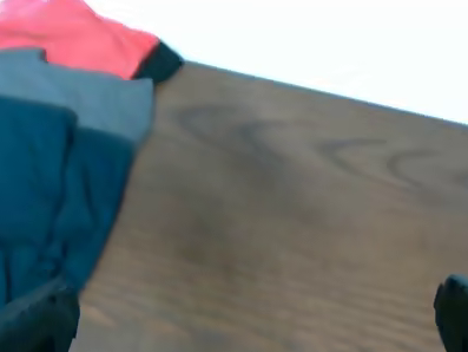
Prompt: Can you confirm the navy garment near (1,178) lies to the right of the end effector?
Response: No.

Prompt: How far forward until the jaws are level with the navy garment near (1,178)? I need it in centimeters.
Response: 25.0 cm.

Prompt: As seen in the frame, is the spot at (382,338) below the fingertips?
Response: Yes.

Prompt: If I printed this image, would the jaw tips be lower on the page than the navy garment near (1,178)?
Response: Yes.

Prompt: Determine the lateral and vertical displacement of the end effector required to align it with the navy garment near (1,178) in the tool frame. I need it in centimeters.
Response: 24.7 cm to the left and 10.4 cm down.

